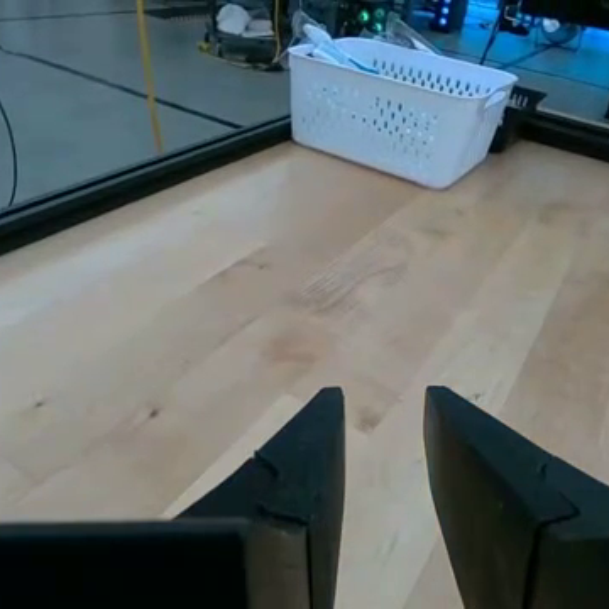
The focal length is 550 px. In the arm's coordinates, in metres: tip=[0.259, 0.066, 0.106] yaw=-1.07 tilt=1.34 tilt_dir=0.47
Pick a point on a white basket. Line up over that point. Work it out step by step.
White basket: at (398, 110)
Spot straight below the gripper: below the image
Offset right in the image ≈ 0.050 m
Offset up in the image ≈ 0.407 m
Image right, in the arm's axes = (cos(yaw), sin(yaw)) = (cos(-1.07), sin(-1.07)) = (0.480, -0.877)
Image up, in the arm's axes = (-sin(yaw), cos(yaw)) = (0.877, 0.480)
Move = offset right * image right + offset up * image up = 0.050 * (0.480, -0.877) + 0.407 * (0.877, 0.480) = (0.381, 0.152) m
New position = tip + move = (0.259, 0.066) + (0.381, 0.152) = (0.640, 0.218) m
Distance to move = sqrt(0.381^2 + 0.152^2) = 0.410 m
Lined up before moving (within 0.02 m)? 0.410 >= 0.02, so no
